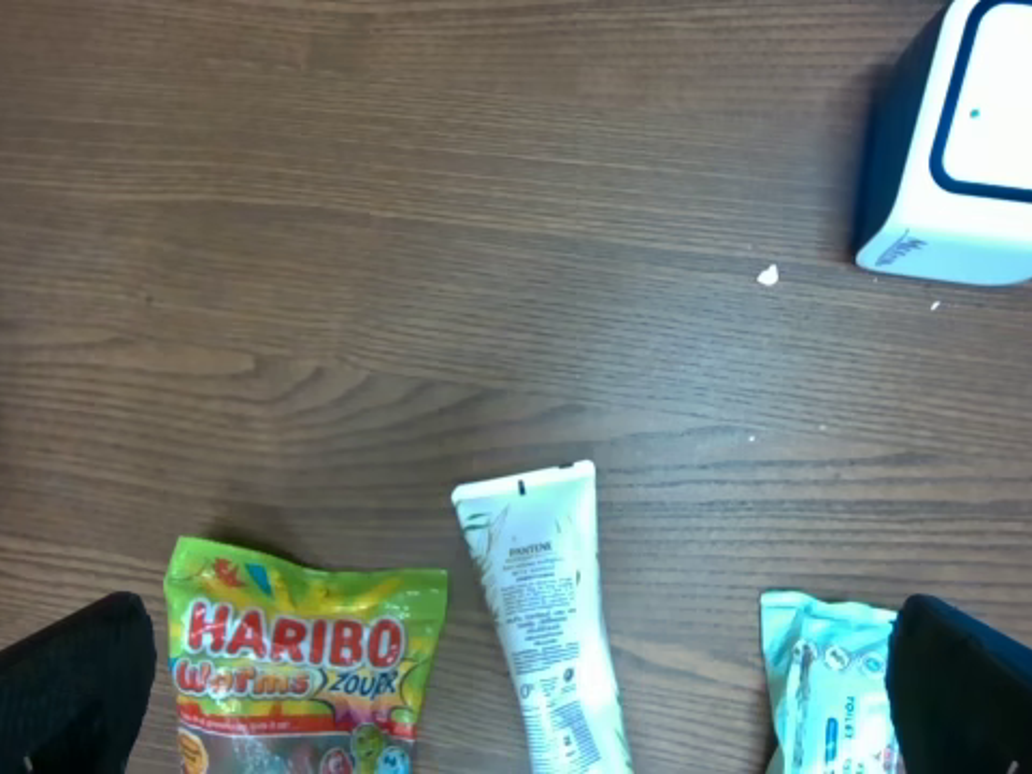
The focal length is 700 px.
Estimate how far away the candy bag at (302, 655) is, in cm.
34.3
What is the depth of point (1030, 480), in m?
0.366
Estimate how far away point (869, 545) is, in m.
0.368
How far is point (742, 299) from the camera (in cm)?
38.3
